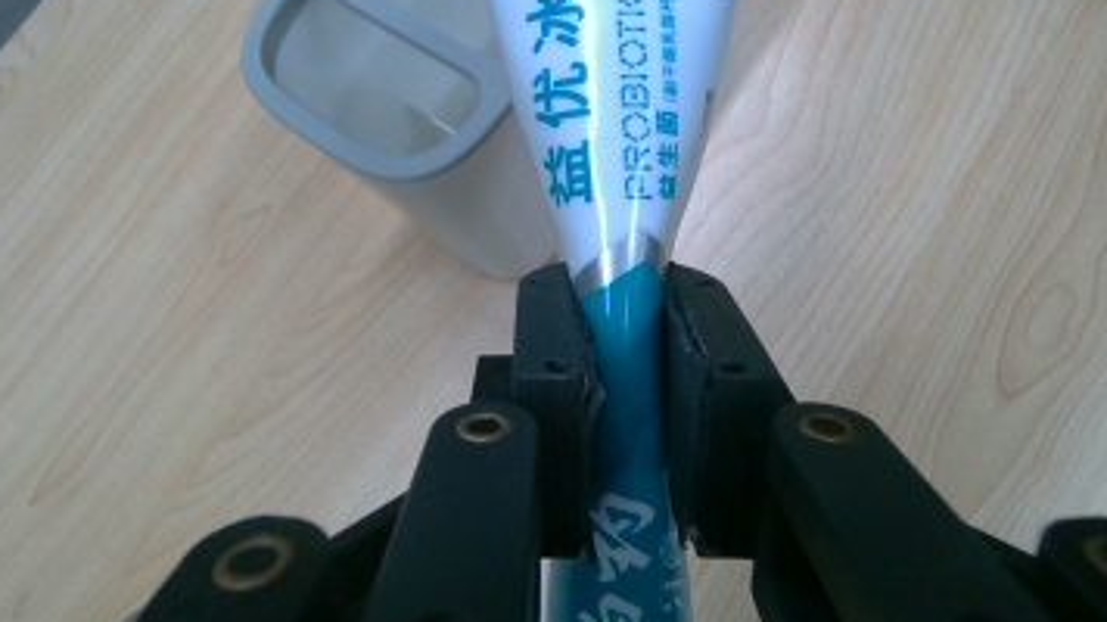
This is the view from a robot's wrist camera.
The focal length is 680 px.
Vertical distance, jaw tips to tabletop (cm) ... 13.9
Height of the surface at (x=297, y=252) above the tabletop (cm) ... 0.0
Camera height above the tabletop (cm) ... 25.1
